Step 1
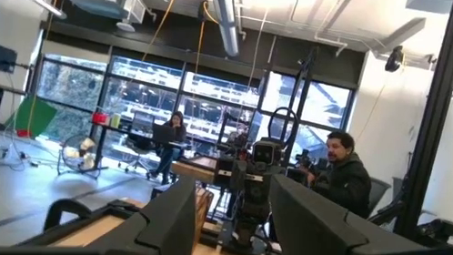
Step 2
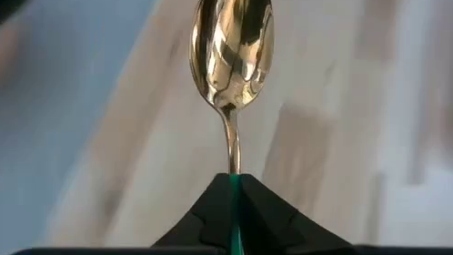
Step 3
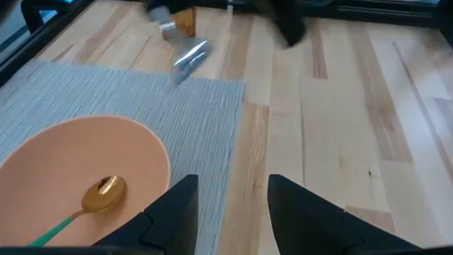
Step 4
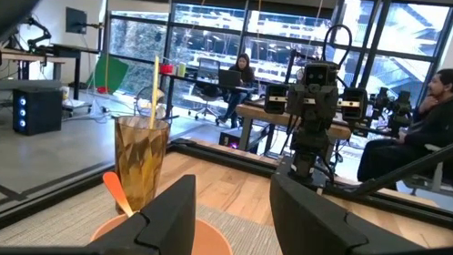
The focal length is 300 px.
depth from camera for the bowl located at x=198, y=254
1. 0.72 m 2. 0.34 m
2
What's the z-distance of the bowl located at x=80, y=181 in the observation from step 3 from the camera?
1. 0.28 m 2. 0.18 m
1
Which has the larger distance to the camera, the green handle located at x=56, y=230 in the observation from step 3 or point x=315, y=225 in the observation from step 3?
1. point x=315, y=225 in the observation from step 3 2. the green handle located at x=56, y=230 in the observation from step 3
2
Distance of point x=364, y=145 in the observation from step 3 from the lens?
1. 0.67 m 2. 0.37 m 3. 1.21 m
2
